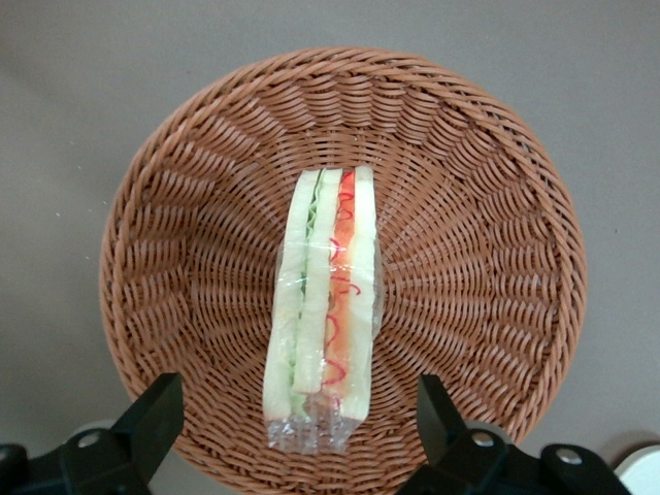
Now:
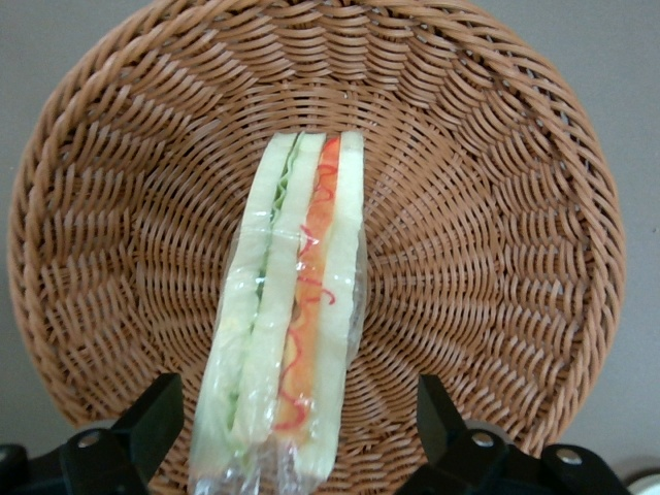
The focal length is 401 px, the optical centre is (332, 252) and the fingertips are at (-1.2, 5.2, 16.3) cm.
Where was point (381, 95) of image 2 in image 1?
[383, 136]
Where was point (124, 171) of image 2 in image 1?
[184, 207]
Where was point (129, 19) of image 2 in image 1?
[196, 94]
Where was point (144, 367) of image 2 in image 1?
[199, 369]
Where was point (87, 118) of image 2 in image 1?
[162, 167]
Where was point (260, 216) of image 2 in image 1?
[298, 233]
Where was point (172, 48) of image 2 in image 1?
[226, 113]
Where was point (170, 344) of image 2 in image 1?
[219, 349]
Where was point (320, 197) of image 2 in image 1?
[342, 217]
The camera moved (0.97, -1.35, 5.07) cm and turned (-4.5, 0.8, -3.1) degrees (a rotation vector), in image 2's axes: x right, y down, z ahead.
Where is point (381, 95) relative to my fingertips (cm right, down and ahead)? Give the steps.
In image 1: (383, 136)
Lens distortion: small
With the camera's turn undone = (383, 136) rotated by (4.5, -0.8, 3.1) degrees = (386, 104)
Disparity in y = 104 − 95 = 9 px, too small to triangulate
Estimated depth ≈ 20.8 cm
Right of the camera = (x − centre x) × depth / focal length = (381 − 332) × 20.8 / 401 = 2.5 cm
Down from the camera = (y − centre y) × depth / focal length = (95 − 252) × 20.8 / 401 = -8.1 cm
Offset = (right, down, depth) − fingertips = (2.5, -8.1, 20.8) − (-1.2, 5.2, 16.3) = (3.7, -13.3, 4.5) cm
Would closing now pinch that exact spot? no
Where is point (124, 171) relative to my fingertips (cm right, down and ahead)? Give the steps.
In image 1: (184, 207)
Lens distortion: small
With the camera's turn undone = (184, 207) rotated by (4.5, -0.8, 3.1) degrees = (179, 166)
Disparity in x = 179 − 124 = 55 px
Pixels from centre = 179 − 332 = -153 px
Depth = (focal length × move right − pixels from centre × move ahead) / disparity = (401 × 0.97 − (-153) × 5.07) / 55 = (388.97 − (-775.71)) / 55 = 1164.68 / 55 = 21.2 cm
Right of the camera ≈ -11.2 cm
Down from the camera ≈ -4.3 cm
Offset = (right, down, depth) − fingertips = (-11.2, -4.3, 21.2) − (-1.2, 5.2, 16.3) = (-10.0, -9.5, 4.9) cm
Would closing now pinch that exact spot? no
